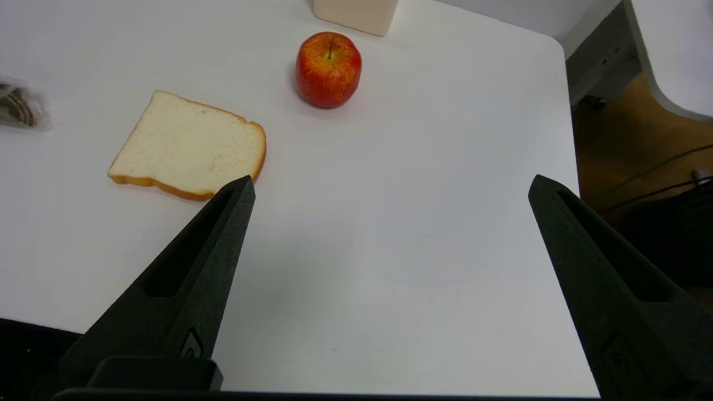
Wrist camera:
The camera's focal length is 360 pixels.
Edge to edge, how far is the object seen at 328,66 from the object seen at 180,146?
roughly 6.2 cm

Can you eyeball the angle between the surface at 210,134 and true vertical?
roughly 89°

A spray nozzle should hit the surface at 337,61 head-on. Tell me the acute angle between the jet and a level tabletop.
roughly 81°

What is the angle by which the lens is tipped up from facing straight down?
roughly 27°

